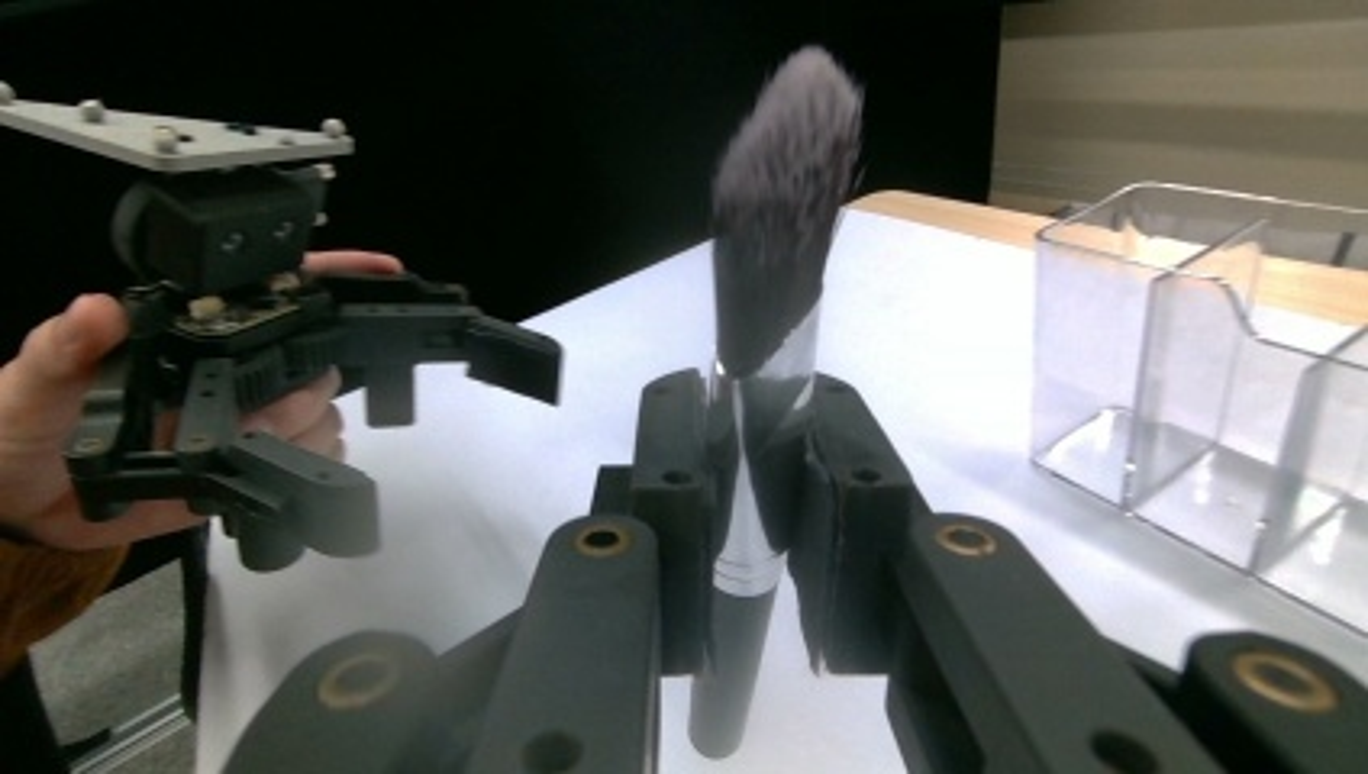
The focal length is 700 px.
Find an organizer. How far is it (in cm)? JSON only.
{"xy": [1198, 401], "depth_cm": 21.0}
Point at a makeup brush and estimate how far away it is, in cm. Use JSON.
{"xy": [772, 320], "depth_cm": 7.5}
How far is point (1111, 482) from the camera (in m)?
0.25
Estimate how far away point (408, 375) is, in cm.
26.4
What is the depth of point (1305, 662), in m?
0.06
